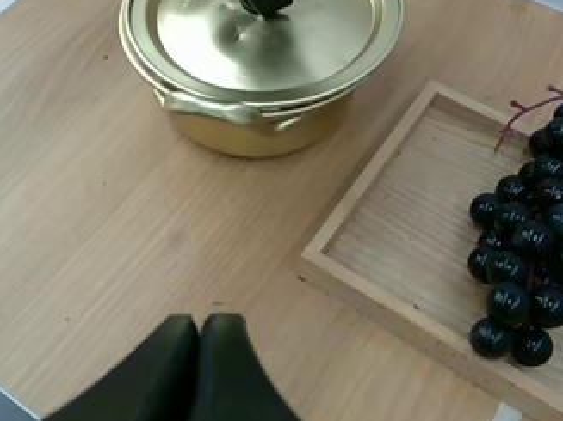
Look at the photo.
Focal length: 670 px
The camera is 0.35 m above the table.
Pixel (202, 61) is 0.07 m above the table.
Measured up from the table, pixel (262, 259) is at 0.00 m.
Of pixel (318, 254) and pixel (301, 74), pixel (318, 254) is lower.
